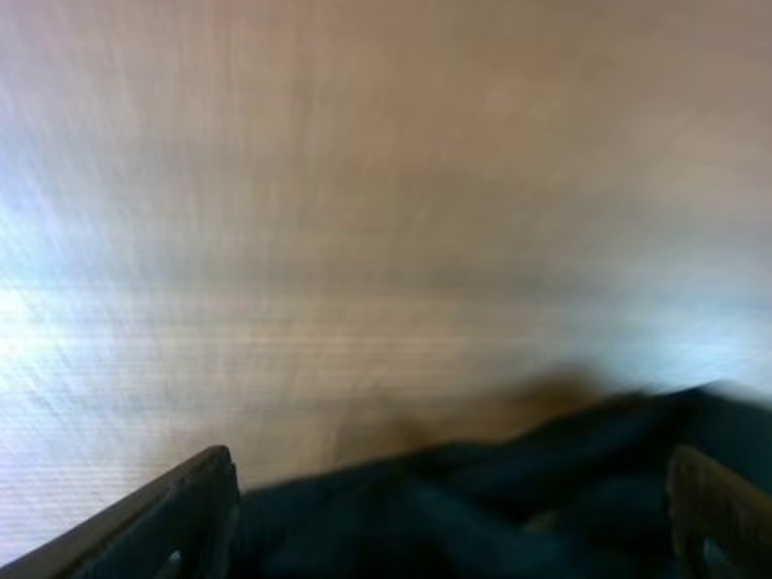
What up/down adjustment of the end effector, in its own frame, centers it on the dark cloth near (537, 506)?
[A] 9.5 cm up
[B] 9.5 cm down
B

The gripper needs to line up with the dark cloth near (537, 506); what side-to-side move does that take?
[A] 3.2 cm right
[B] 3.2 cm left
A

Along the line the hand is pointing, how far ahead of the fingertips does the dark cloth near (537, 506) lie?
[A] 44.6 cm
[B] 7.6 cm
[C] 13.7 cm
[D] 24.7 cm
B

